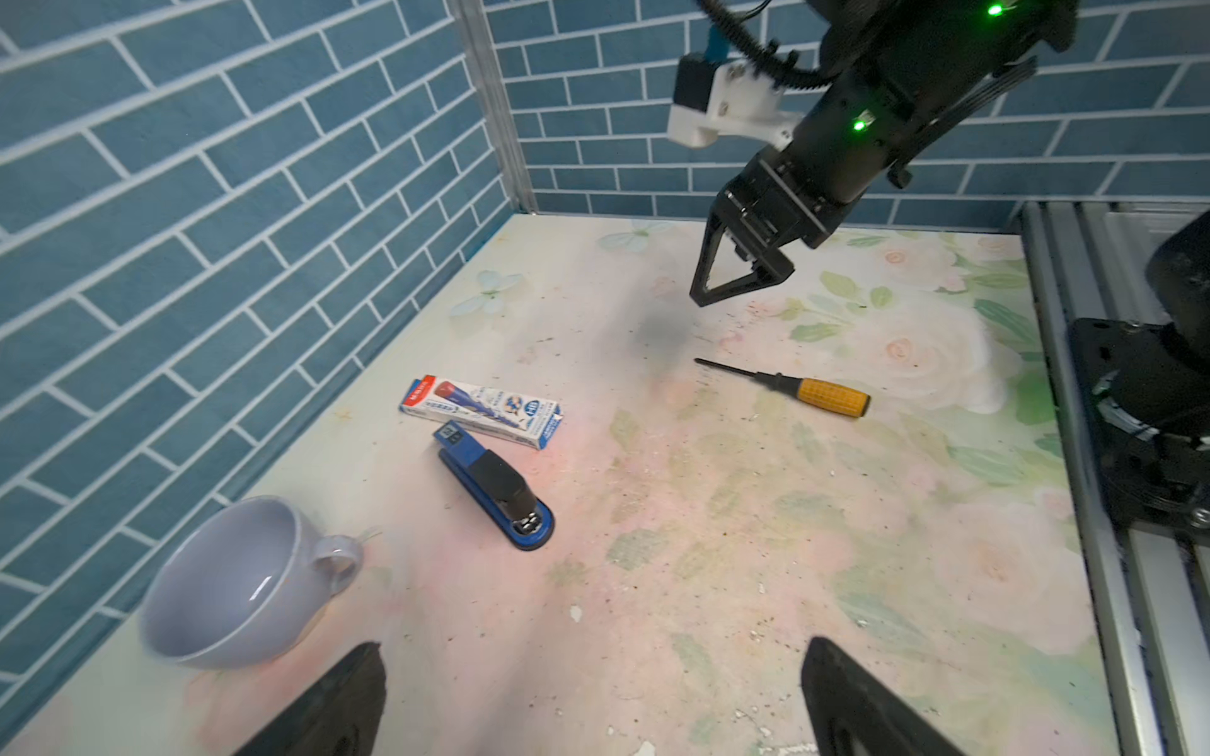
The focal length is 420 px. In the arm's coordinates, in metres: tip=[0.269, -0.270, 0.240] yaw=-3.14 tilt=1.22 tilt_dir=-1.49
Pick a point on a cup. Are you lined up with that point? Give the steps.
Cup: pixel (237, 594)
Where the gripper would land if lowered vertically: below the picture
Offset right in the picture ≈ -0.344 m
Offset up in the picture ≈ 0.112 m
Picture right, in the arm's axes = (cos(yaw), sin(yaw)) = (cos(-3.14), sin(-3.14)) = (-1.000, -0.002)
Picture up, in the arm's axes = (-sin(yaw), cos(yaw)) = (0.002, -1.000)
Move = offset right × picture right + offset up × picture up = -0.344 × (-1.000, -0.002) + 0.112 × (0.002, -1.000) = (0.344, -0.111) m
New position = tip + move = (0.269, -0.270) + (0.344, -0.111) = (0.613, -0.381) m
Distance to move = √(0.344² + (-0.111)²) = 0.361 m
Lined up (within 0.02 m)? 0.361 ≥ 0.02, so no
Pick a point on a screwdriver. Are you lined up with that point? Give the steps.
Screwdriver: pixel (834, 397)
Where the gripper would land if lowered vertically: below the picture
Offset right in the picture ≈ 0.182 m
Offset up in the picture ≈ 0.234 m
Picture right, in the arm's axes = (cos(yaw), sin(yaw)) = (cos(-3.14), sin(-3.14)) = (-1.000, -0.002)
Picture up, in the arm's axes = (-sin(yaw), cos(yaw)) = (0.002, -1.000)
Move = offset right × picture right + offset up × picture up = 0.182 × (-1.000, -0.002) + 0.234 × (0.002, -1.000) = (-0.182, -0.234) m
New position = tip + move = (0.269, -0.270) + (-0.182, -0.234) = (0.087, -0.504) m
Distance to move = √((-0.182)² + (-0.234)²) = 0.296 m
Lined up (within 0.02 m)? 0.296 ≥ 0.02, so no
